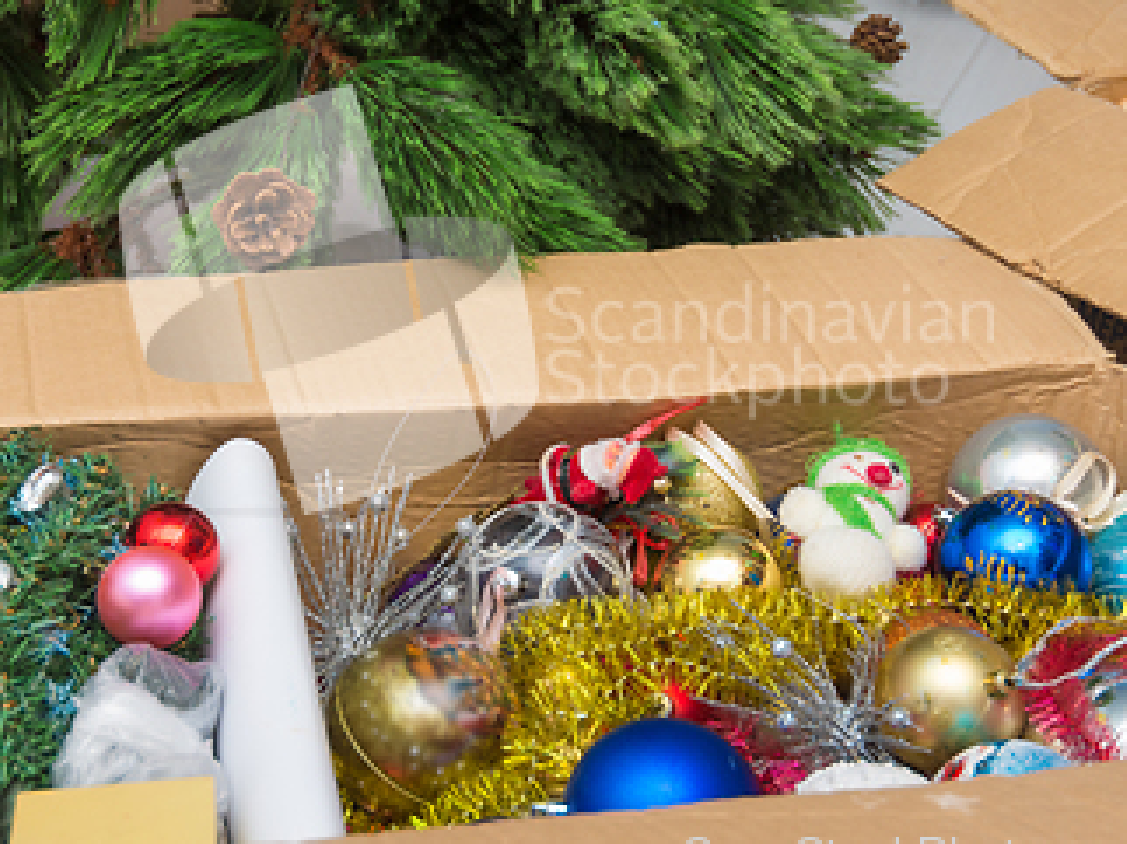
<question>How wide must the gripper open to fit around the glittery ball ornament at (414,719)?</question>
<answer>84mm</answer>
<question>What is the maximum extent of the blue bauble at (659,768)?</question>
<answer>70mm</answer>
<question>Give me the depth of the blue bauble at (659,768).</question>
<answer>783mm</answer>
